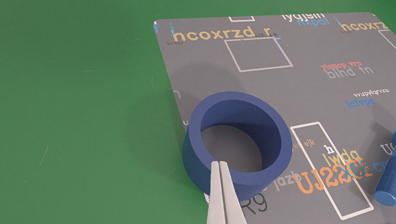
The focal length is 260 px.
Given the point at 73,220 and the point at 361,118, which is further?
the point at 361,118

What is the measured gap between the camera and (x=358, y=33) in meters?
0.457

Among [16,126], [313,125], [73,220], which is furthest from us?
[313,125]

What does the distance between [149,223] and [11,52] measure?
25.5 centimetres

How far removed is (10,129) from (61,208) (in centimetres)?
9.7

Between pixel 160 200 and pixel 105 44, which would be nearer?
pixel 160 200

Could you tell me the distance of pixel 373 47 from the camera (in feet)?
1.440

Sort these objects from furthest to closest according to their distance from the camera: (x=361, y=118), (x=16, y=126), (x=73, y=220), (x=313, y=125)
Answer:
1. (x=361, y=118)
2. (x=313, y=125)
3. (x=16, y=126)
4. (x=73, y=220)

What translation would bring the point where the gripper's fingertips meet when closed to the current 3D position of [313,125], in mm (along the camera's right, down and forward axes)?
(133, -8, 203)

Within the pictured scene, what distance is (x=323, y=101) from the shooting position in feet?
1.125

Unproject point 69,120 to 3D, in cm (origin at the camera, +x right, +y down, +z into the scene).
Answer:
(-13.2, 0.8, 26.5)

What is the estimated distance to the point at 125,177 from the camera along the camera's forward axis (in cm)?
24.1

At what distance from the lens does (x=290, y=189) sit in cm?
26.2

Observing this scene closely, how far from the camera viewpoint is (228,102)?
0.845ft

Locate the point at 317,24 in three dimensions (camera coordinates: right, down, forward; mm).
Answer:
(209, -154, 451)

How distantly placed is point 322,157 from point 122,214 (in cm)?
22.0

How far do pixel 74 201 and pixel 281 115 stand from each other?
242 millimetres

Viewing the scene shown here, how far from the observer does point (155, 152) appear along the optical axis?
26.1 centimetres

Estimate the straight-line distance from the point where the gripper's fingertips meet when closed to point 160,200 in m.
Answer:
0.141

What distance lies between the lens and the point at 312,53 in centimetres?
40.0

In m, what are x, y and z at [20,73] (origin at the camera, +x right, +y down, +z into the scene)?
(-0.199, -0.044, 0.288)

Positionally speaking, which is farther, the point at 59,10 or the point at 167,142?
the point at 59,10

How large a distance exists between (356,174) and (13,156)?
0.350 meters

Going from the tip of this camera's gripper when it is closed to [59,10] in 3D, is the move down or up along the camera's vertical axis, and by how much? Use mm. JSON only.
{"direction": "up", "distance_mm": 167}

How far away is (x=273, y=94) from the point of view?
1.097 feet

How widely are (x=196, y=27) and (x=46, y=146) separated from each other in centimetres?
25.6

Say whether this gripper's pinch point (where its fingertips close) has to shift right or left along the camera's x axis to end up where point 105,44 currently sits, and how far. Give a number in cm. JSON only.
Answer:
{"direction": "left", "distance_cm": 13.0}
